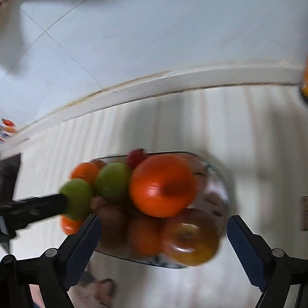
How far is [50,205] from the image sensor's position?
11.4 centimetres

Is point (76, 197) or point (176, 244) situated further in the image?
point (76, 197)

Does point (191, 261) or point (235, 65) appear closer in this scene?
point (191, 261)

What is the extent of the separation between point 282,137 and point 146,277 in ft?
0.968

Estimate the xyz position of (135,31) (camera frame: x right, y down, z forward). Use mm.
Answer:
(-30, -185, 212)

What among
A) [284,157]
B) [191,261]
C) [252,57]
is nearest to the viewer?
[191,261]

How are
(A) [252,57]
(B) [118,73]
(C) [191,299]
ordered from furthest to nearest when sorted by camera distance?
(B) [118,73] → (A) [252,57] → (C) [191,299]

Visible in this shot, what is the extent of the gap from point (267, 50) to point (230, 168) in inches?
8.17

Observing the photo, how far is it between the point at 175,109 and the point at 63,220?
0.266m

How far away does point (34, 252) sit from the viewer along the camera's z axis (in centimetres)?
32.7

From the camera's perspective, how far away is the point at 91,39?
22.2cm

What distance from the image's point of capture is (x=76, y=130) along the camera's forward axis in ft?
1.315

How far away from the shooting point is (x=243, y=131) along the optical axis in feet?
0.782

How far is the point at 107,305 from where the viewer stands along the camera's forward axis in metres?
0.210

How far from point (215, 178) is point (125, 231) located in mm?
135

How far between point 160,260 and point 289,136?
261mm

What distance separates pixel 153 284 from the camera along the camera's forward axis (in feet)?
0.662

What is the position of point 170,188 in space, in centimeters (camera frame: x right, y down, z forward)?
(1.7, 3.4, 17.3)

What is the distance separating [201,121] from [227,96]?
6.8cm

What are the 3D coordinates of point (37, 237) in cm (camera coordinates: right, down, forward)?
(-30.7, 20.5, 33.6)

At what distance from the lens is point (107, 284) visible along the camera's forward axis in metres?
0.227

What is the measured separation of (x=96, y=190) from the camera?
23.7 centimetres

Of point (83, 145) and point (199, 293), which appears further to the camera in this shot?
point (83, 145)
